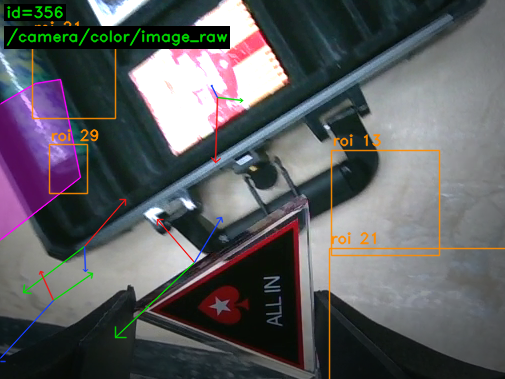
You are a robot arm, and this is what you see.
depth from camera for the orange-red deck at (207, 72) Roughly 28.3 centimetres
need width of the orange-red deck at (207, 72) Roughly 8.9 centimetres
